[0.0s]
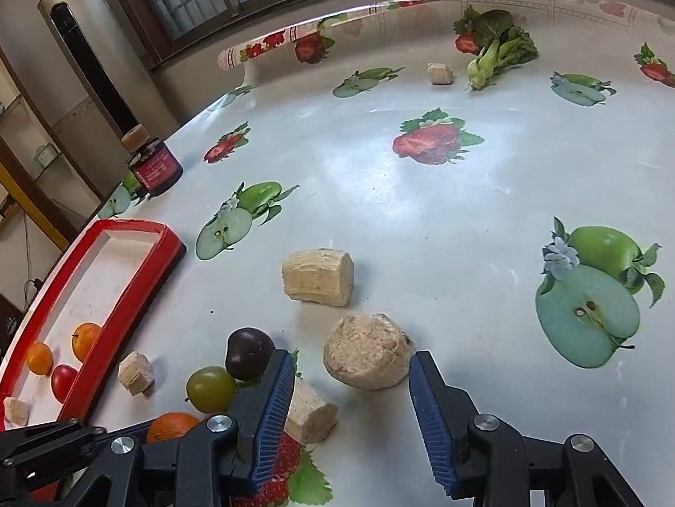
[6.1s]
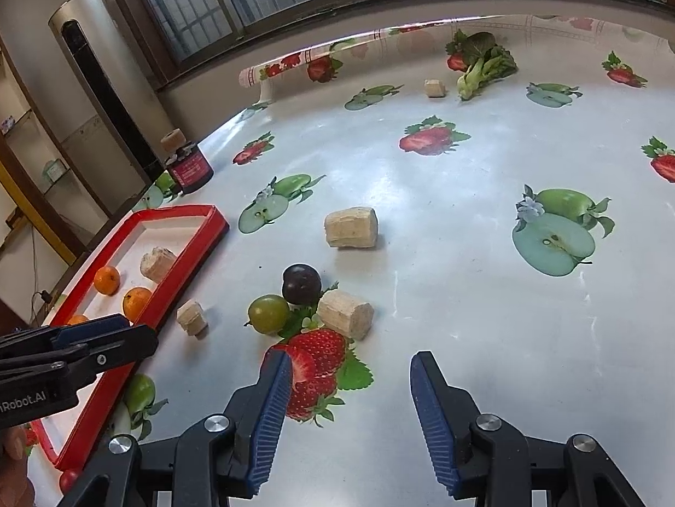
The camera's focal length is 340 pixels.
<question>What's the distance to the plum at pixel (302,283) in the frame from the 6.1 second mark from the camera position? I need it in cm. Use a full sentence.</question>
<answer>In camera coordinates, the plum at pixel (302,283) in the frame from the 6.1 second mark has a depth of 22 centimeters.</answer>
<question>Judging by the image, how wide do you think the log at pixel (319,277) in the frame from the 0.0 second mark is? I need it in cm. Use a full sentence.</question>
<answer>To fit around the log at pixel (319,277) in the frame from the 0.0 second mark, the fingers should spread 4 centimeters.</answer>
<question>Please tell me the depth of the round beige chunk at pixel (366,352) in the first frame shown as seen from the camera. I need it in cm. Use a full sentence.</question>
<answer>From the lens, the round beige chunk at pixel (366,352) in the first frame shown is about 13 centimeters away.</answer>
